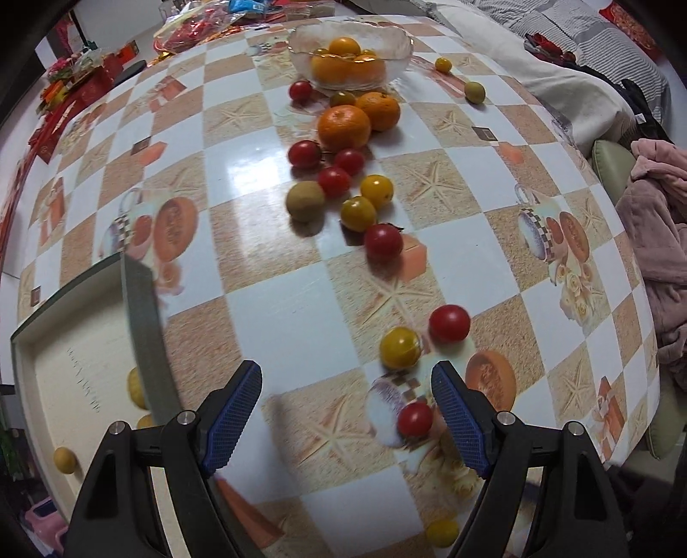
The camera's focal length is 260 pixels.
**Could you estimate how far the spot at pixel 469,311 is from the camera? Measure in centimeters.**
Approx. 15.7 centimeters

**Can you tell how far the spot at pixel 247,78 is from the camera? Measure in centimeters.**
Approx. 20.4 centimeters

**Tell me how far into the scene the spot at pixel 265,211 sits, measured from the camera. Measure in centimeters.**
Approx. 16.5 centimeters

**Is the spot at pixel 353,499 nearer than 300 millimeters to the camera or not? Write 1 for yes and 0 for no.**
1

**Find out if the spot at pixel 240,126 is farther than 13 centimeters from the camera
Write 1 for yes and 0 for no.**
1

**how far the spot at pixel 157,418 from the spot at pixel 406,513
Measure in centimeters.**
Approx. 15.8 centimeters

